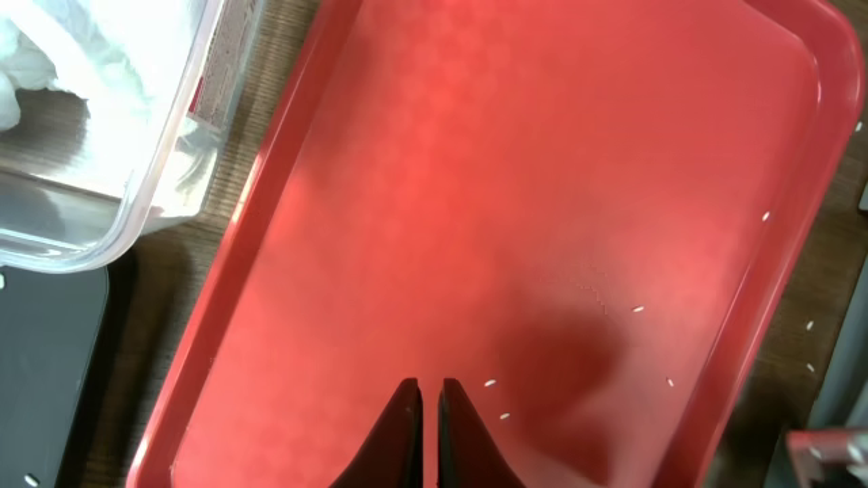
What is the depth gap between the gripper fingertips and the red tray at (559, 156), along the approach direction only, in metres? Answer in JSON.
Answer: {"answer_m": 0.170}
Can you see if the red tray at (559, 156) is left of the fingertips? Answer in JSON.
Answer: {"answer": false}
